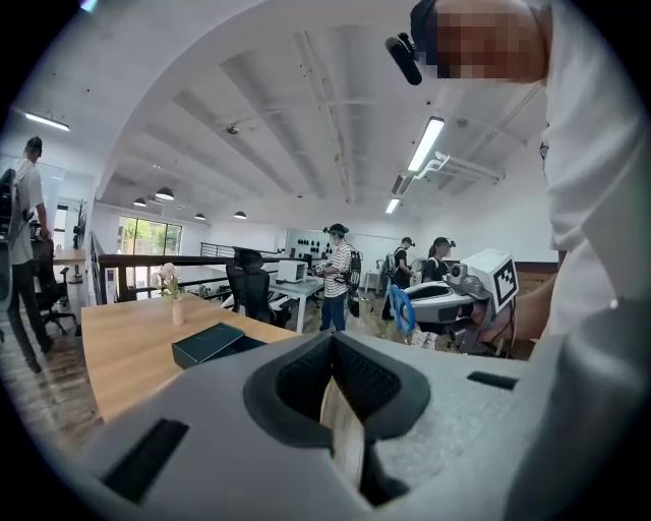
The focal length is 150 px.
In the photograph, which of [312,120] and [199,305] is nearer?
[199,305]

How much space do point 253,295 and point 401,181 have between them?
3207 millimetres

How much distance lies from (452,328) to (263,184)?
6.564 metres

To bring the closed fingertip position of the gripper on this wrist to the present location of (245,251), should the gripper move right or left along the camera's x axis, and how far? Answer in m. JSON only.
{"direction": "left", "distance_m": 0.654}

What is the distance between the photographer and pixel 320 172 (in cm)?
428.3

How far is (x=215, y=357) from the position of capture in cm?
38.1

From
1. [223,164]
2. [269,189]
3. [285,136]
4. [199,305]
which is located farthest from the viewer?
[269,189]

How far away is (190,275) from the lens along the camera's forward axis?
522.5 cm

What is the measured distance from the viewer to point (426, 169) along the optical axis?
210.2 cm

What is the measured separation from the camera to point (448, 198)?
342.2cm

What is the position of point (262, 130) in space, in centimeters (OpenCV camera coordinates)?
(-139.7, -276.1, 262.8)

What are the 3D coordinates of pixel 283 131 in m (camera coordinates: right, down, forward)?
(-0.925, -2.649, 2.629)

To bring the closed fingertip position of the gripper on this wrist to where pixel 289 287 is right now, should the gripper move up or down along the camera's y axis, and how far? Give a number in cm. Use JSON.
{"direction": "down", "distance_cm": 28.1}

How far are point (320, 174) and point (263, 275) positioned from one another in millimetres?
4268

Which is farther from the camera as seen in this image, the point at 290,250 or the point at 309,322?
the point at 290,250

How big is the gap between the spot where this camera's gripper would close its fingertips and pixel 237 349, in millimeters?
616

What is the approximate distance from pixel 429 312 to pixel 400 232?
5.729 metres

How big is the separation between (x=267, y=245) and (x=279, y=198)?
77.10 inches

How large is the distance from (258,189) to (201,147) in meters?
2.966

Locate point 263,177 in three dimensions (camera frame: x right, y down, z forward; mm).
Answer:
(-2223, -2821, 4815)

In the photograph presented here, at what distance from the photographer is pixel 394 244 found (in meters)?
5.249

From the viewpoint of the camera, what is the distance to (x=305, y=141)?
2952 mm

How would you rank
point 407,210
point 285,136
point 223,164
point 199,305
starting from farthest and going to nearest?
point 407,210 > point 223,164 > point 285,136 > point 199,305

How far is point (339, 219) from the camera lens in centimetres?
568.3

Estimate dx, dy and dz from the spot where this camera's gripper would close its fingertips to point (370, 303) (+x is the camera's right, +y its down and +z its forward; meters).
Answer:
(1.183, 1.210, 3.942)

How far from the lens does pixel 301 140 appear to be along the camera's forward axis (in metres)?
2.924

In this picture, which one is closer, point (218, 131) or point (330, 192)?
point (218, 131)
